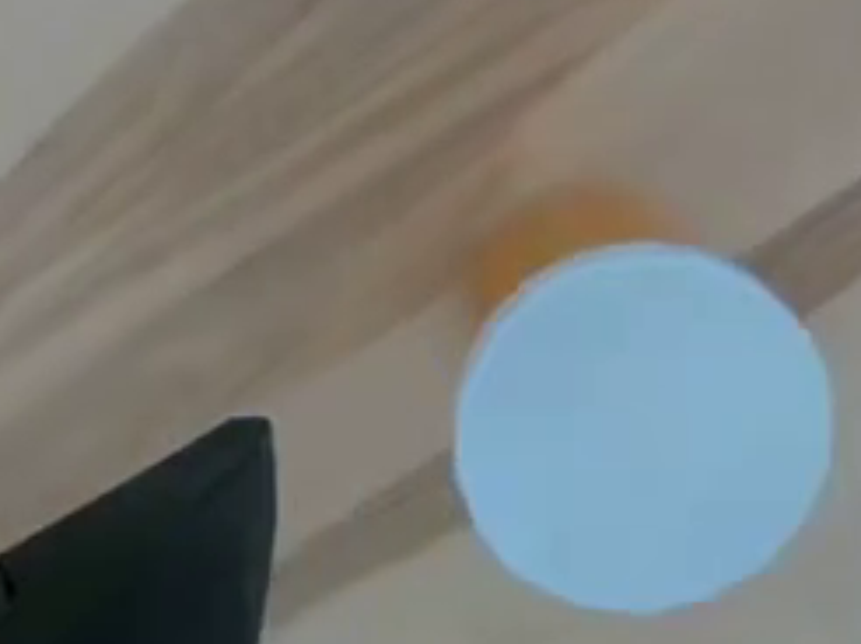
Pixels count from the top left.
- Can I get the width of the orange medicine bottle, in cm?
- 4.3 cm
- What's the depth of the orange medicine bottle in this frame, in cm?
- 13.0 cm
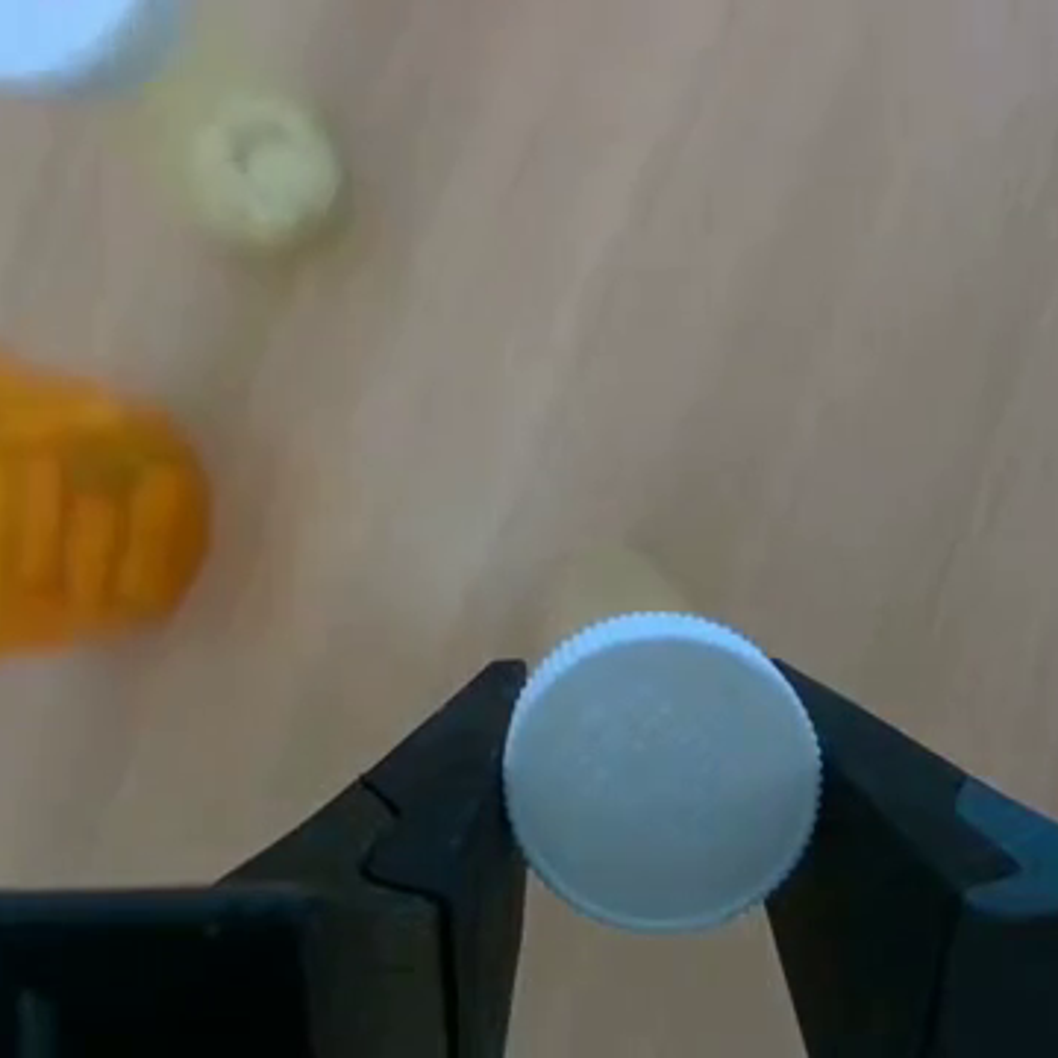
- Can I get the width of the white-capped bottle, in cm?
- 2.7 cm
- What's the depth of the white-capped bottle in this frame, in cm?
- 7.8 cm
